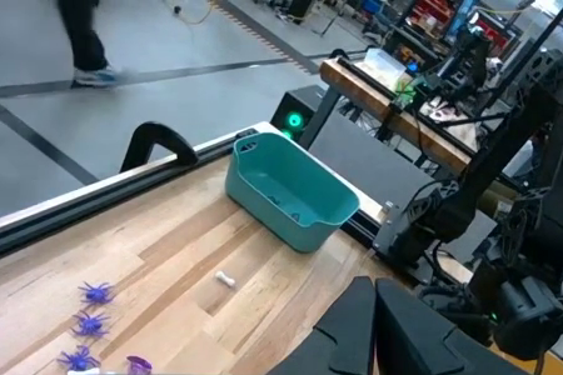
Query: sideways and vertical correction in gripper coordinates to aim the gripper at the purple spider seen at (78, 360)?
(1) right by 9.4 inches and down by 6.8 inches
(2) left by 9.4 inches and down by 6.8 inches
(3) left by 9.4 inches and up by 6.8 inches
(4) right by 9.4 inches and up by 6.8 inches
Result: (2) left by 9.4 inches and down by 6.8 inches
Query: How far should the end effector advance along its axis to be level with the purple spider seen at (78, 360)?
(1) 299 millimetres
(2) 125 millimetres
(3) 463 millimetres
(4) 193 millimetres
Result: (4) 193 millimetres
